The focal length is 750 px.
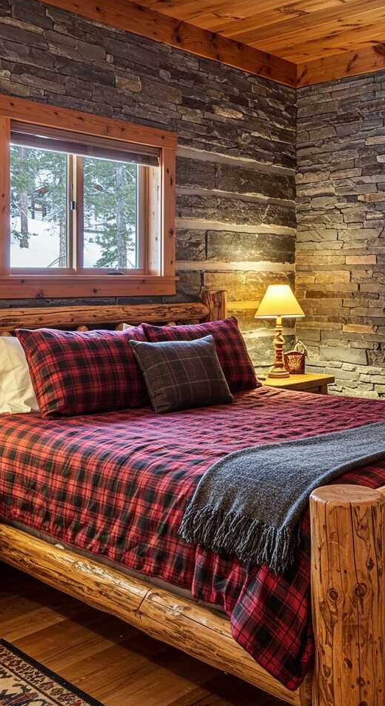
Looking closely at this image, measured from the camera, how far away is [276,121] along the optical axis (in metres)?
5.29

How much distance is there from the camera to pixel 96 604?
2.61 metres

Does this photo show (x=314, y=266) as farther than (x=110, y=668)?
Yes

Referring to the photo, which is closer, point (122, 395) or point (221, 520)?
point (221, 520)

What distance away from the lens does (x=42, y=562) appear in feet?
9.30

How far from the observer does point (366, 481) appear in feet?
6.90

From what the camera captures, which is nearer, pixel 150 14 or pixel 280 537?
pixel 280 537

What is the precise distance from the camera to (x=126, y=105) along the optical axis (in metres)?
4.26

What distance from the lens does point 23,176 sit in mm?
3892

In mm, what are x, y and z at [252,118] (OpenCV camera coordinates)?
(405, -1584, 5094)

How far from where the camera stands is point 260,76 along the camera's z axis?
5.13 meters

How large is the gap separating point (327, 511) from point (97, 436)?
135 centimetres

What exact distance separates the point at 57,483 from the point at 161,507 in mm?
601

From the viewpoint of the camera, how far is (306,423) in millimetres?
3072

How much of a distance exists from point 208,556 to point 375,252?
3397 millimetres

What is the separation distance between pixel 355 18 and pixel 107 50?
4.92 feet

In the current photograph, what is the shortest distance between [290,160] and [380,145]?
2.35 ft

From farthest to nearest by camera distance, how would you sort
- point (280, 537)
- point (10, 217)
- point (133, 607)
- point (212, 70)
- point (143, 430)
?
point (212, 70) → point (10, 217) → point (143, 430) → point (133, 607) → point (280, 537)

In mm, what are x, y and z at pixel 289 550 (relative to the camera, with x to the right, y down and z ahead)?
(248, 504, 1875)

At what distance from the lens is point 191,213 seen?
4.69 m

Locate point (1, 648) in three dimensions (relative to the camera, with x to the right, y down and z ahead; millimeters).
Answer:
(-696, 1081, 2715)

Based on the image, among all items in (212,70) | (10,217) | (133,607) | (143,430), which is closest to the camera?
(133,607)

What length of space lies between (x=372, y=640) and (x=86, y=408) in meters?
1.92
